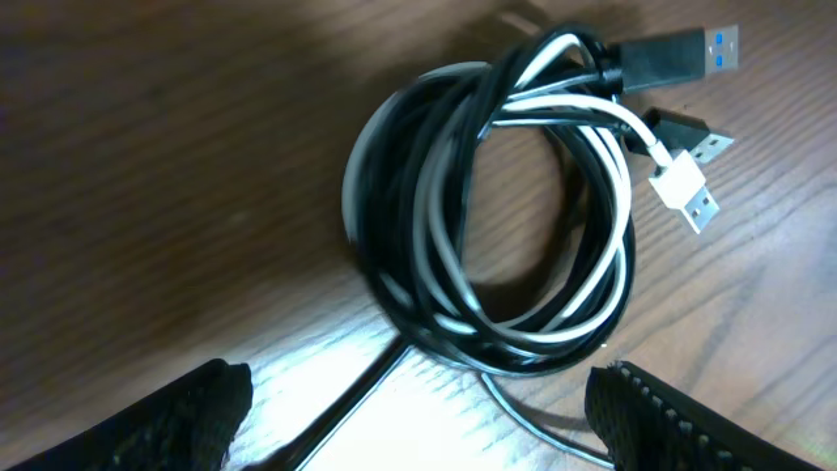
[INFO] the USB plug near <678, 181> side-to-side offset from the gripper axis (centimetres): right 8.1
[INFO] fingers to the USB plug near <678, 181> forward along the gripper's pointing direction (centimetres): 5.5
